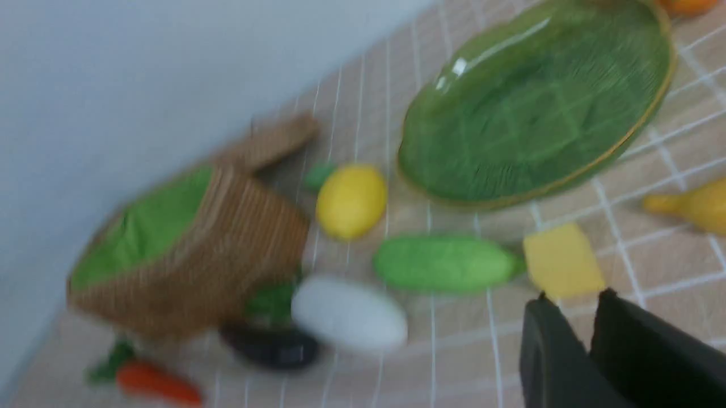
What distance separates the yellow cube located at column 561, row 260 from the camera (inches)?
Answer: 13.1 in.
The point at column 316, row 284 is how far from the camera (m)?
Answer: 0.431 m.
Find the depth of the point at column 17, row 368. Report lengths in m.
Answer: 0.778 m.
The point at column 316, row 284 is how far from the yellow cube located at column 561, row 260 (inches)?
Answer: 7.8 in.
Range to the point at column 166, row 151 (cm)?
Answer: 87.3 cm.
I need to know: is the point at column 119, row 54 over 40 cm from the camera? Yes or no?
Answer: Yes.
